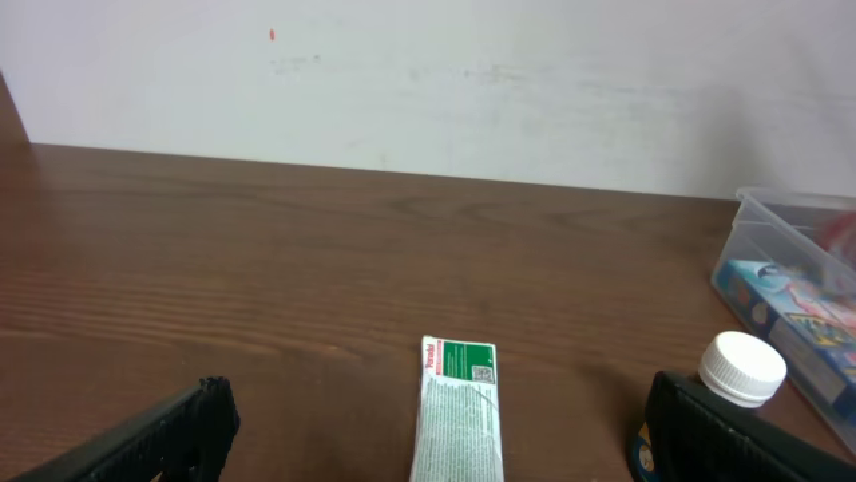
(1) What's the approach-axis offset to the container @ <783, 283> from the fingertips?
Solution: About 23.4 cm.
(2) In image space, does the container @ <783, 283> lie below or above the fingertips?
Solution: The container @ <783, 283> appears above the fingertips in the photo.
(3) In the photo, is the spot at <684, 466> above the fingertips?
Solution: No.
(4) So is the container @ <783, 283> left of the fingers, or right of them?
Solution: Going by the photo, right.
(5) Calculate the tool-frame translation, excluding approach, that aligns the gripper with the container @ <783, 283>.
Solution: It's 29.0 cm right and 11.5 cm down.
